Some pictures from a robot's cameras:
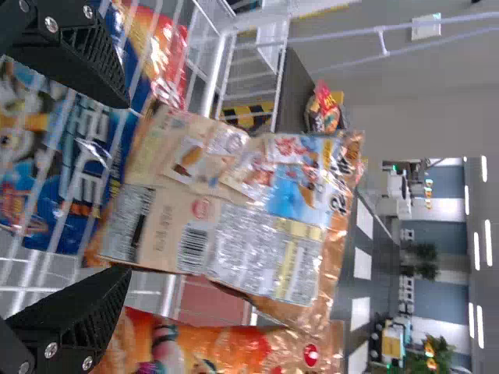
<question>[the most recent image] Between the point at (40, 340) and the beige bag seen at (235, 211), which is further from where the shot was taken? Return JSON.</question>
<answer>{"answer": "beige bag seen at (235, 211)"}</answer>
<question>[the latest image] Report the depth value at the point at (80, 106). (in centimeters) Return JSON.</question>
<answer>{"answer_cm": 30.2}</answer>
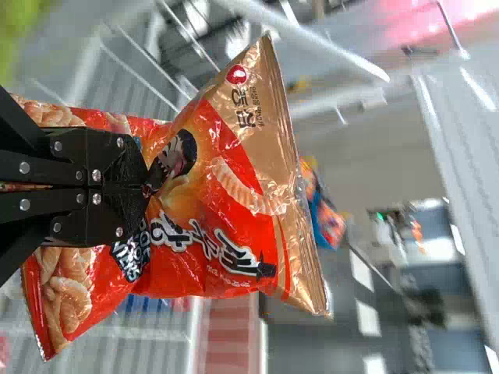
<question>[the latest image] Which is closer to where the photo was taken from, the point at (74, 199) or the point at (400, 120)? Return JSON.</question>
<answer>{"answer": "point at (74, 199)"}</answer>
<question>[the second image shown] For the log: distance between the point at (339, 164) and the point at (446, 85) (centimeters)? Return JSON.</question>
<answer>{"answer_cm": 129.6}</answer>
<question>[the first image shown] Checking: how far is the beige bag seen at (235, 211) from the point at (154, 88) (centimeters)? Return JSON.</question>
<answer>{"answer_cm": 18.7}</answer>
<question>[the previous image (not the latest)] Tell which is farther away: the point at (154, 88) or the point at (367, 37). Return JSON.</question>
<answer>{"answer": "point at (367, 37)"}</answer>
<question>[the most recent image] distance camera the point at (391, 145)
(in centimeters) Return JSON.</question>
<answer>{"answer_cm": 154.2}</answer>
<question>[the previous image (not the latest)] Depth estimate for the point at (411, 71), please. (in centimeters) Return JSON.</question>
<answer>{"answer_cm": 137.6}</answer>
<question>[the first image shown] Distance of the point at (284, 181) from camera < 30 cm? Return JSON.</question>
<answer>{"answer": true}</answer>
